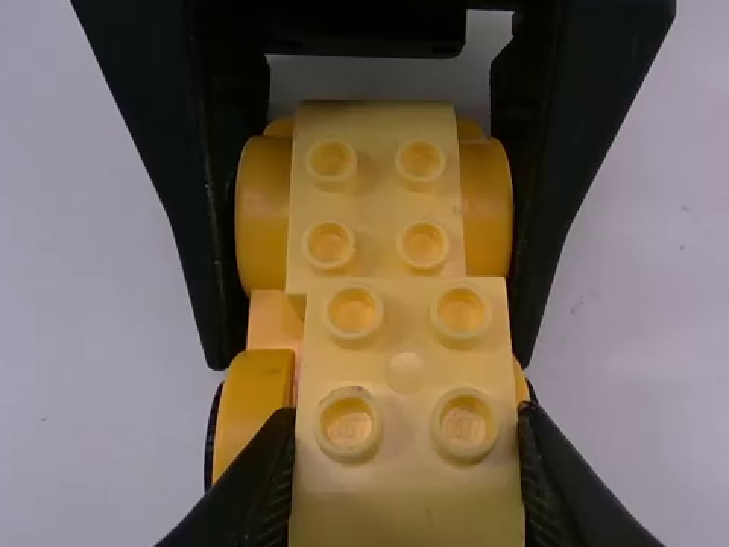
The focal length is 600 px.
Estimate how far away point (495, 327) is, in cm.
9.3
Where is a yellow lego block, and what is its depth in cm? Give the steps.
Position in the image: (407, 474)
Endpoints: (296, 428), (515, 428)
Apparent span = 515 - 296 = 219 px
Physical span ~ 3.1 cm
Depth = focal length * physical span / apparent span = 600 * 3.1 / 219 = 8.5 cm
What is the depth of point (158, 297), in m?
0.141
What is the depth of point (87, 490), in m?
0.123
